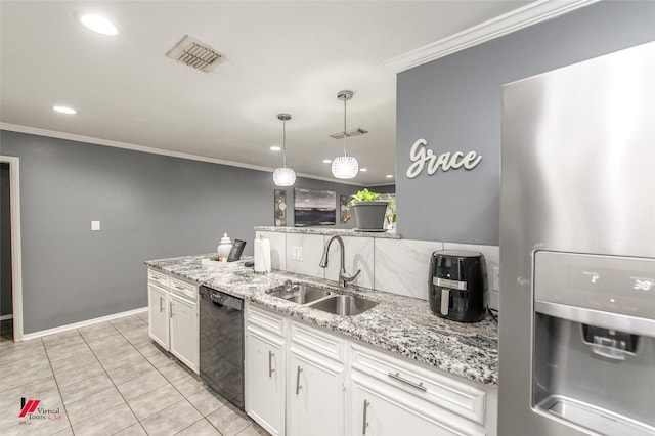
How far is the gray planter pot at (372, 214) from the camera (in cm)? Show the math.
Endpoints: (351, 206), (388, 206)
Real size ~ 27.5 cm
Size in pixels = 388 - 351 = 37 px
Focal length ~ 270 px
Depth = focal length * real size / size in pixels = 270 * 27.5 / 37 = 200.7 cm
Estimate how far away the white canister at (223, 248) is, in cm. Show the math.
Endpoints: (229, 236), (219, 260)
Real size ~ 28.3 cm
Size in pixels = sqrt((229 - 219)**2 + (260 - 236)**2) = 26 px
Depth = focal length * real size / size in pixels = 270 * 28.3 / 26 = 293.9 cm
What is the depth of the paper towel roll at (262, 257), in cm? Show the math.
Endpoints: (262, 237), (262, 273)
Real size ~ 31.4 cm
Size in pixels = 273 - 237 = 36 px
Depth = focal length * real size / size in pixels = 270 * 31.4 / 36 = 235.5 cm
